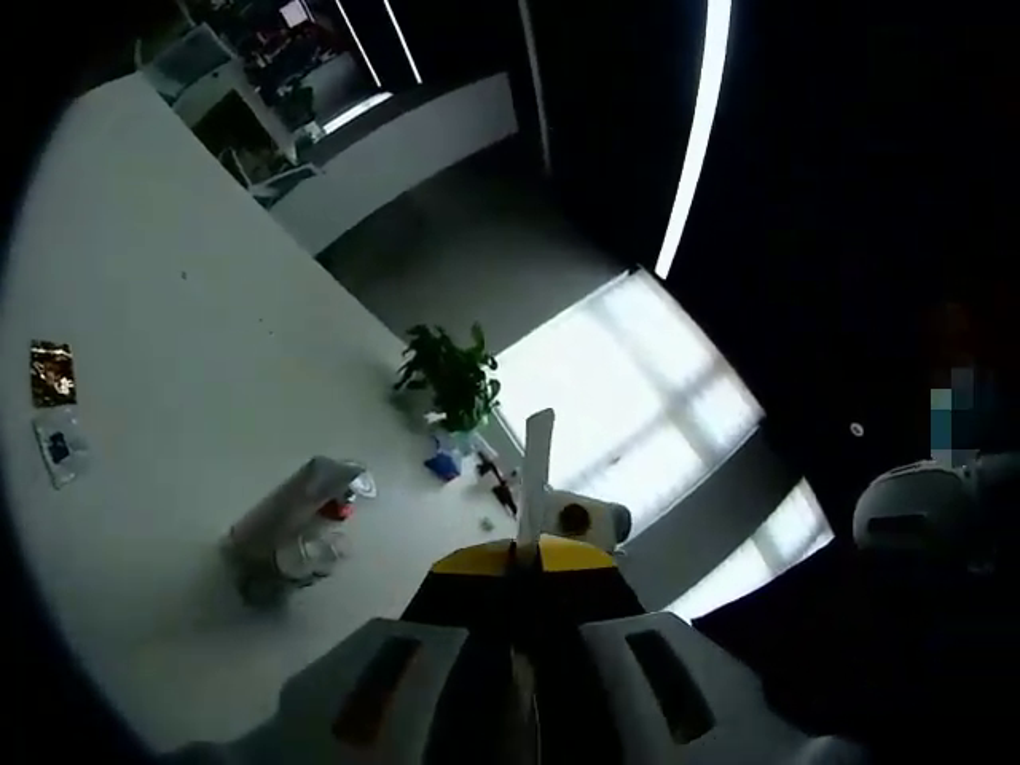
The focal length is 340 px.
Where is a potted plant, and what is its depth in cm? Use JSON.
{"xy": [443, 370], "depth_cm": 106.1}
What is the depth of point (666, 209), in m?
2.310
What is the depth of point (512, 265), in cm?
297.0
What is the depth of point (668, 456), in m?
2.343
